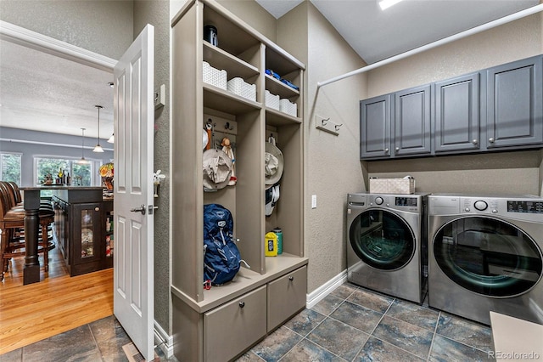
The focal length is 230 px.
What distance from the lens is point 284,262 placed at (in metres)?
1.98

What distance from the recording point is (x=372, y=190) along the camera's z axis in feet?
8.45

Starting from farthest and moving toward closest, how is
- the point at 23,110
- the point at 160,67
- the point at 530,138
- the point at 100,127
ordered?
1. the point at 100,127
2. the point at 23,110
3. the point at 530,138
4. the point at 160,67

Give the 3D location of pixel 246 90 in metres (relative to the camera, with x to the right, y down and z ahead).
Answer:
(-0.18, -0.64, 1.65)

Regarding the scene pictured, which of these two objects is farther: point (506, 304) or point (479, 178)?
point (479, 178)

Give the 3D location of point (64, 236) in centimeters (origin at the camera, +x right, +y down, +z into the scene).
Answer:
(-280, 75, 316)

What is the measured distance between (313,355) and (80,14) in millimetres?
2910

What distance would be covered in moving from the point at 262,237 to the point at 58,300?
2.18 m

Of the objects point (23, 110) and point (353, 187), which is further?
point (23, 110)

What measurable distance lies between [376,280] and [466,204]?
1.08 meters

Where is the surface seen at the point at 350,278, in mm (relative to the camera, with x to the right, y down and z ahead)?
(875, 1072, 2572)

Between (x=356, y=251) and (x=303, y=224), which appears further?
(x=356, y=251)

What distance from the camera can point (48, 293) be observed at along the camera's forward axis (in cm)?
237

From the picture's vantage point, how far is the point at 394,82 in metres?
3.04

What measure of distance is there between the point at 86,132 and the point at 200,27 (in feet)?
25.5

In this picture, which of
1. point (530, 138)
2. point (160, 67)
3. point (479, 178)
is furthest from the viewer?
point (479, 178)

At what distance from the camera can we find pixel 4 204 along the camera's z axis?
2.85 meters

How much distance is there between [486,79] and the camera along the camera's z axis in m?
2.12

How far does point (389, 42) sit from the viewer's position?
2717 millimetres

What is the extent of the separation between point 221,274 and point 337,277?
4.95 ft

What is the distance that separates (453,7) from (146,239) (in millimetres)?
3242

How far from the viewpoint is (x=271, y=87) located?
2.04m

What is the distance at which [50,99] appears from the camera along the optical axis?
4434 millimetres
